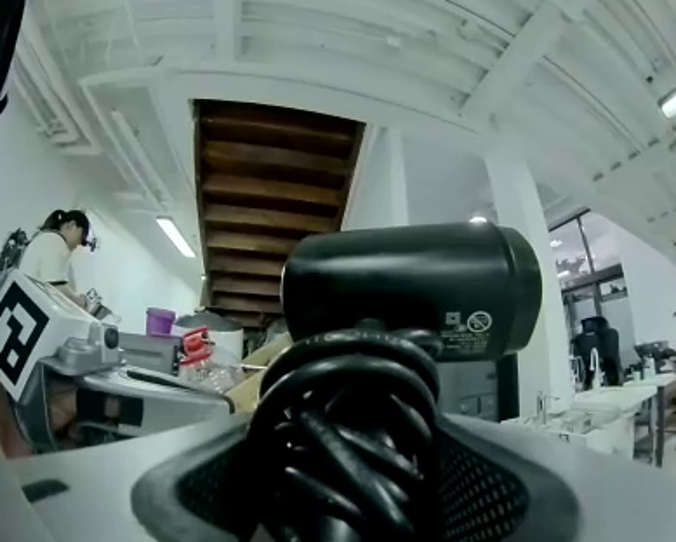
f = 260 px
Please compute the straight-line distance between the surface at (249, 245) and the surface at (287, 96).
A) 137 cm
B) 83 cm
A

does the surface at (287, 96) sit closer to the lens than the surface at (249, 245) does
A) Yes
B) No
A

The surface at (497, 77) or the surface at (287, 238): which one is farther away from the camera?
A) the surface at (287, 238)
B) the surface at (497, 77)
A

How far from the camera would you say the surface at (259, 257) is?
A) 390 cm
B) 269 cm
B

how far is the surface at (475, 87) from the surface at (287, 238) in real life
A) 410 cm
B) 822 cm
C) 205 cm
C

